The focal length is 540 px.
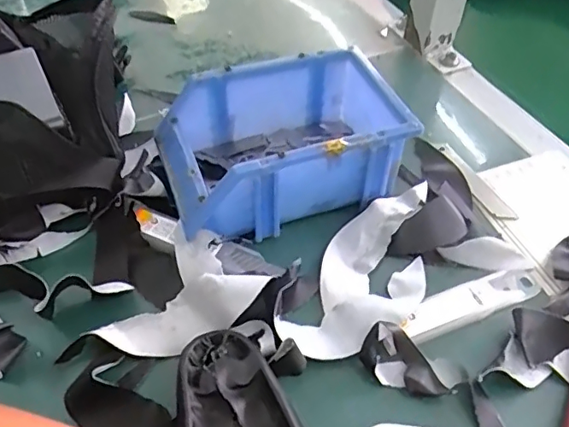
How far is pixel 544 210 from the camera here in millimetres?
438

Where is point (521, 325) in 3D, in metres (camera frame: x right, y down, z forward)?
(0.156, 0.074, 0.356)

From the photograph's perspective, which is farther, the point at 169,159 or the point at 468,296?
the point at 169,159

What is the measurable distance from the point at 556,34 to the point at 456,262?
1.966 feet

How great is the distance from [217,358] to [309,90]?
259mm

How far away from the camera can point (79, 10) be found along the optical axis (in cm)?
60.4

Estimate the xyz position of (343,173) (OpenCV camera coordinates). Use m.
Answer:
(0.044, -0.030, 0.405)

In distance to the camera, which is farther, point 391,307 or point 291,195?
point 291,195

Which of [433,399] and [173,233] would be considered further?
[173,233]

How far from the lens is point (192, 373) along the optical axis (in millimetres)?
304

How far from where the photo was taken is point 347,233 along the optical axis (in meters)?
0.414

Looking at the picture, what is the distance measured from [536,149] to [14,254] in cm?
44.2

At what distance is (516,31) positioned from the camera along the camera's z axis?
828 mm

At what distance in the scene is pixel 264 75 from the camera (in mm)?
446

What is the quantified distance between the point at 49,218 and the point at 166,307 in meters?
0.129

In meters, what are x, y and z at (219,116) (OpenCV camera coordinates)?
(-0.055, -0.082, 0.458)

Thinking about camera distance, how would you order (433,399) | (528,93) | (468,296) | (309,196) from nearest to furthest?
(433,399)
(468,296)
(309,196)
(528,93)

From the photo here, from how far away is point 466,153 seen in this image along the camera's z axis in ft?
1.997

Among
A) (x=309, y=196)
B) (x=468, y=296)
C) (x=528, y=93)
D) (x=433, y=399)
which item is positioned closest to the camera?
(x=433, y=399)

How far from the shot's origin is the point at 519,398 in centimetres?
33.3

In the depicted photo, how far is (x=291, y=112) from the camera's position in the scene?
48.2cm

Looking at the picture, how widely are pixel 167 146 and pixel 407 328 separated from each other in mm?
233

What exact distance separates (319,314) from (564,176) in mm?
256
